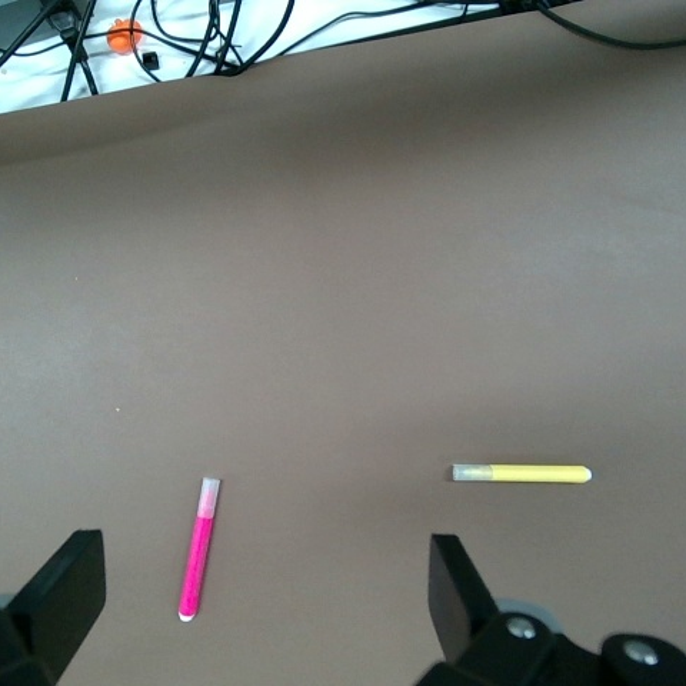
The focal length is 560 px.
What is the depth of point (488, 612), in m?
0.11
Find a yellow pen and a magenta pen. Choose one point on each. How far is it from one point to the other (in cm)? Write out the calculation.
Yellow pen: at (520, 473), depth ≈ 53.6 cm
Magenta pen: at (196, 568), depth ≈ 51.9 cm
Offset across the image ≈ 32.3 cm
Depth offset = 53.6 − 51.9 = 1.7 cm
Straight-line distance = √(offset across the image² + depth offset²) = √(32.3² + 1.7²) = 32.3 cm
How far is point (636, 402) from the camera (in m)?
0.55
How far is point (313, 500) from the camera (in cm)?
53.3
